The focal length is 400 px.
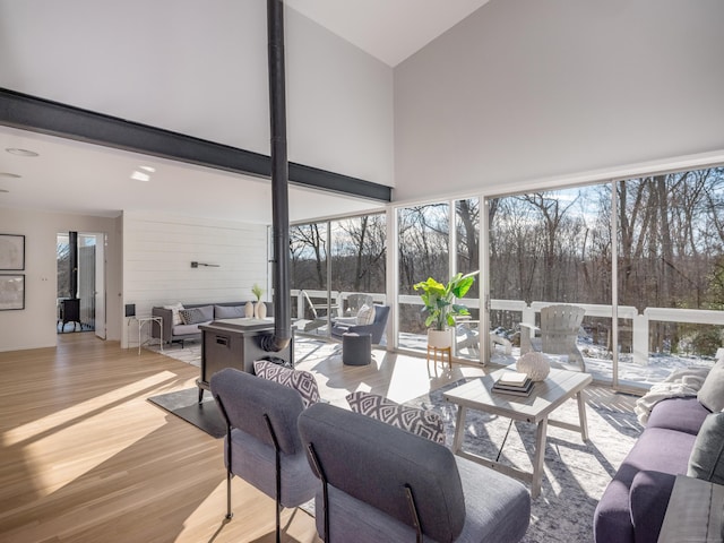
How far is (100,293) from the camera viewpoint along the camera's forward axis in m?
8.51

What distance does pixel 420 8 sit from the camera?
5371 millimetres

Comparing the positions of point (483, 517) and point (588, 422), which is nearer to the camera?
point (483, 517)

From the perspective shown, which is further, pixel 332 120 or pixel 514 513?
pixel 332 120

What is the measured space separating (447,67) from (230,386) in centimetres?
560

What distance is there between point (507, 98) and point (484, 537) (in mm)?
5226

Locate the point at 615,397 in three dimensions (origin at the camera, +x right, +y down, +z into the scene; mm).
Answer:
(2718, 1350, 4238)

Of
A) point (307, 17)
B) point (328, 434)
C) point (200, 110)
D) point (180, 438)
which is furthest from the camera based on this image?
point (307, 17)

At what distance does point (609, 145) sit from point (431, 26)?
10.1ft

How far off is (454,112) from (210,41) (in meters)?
3.40

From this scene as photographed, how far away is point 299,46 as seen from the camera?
16.6ft

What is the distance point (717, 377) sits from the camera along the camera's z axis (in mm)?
2482

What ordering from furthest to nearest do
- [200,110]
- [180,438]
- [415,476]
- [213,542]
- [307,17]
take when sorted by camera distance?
[307,17] > [200,110] > [180,438] > [213,542] > [415,476]

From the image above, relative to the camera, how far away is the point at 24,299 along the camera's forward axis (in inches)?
288

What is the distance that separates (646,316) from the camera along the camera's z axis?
430 centimetres

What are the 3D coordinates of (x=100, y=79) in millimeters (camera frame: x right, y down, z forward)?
(-2209, -1617, 3340)

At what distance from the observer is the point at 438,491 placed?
1.19m

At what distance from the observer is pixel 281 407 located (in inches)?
71.5

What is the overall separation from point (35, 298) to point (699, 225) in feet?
33.4

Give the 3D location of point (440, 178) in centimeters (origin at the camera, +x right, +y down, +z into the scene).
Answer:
(120, -142, 603)

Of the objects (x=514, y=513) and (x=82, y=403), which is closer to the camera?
(x=514, y=513)

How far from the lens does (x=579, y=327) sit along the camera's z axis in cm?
481

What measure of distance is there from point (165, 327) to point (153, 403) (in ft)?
10.7
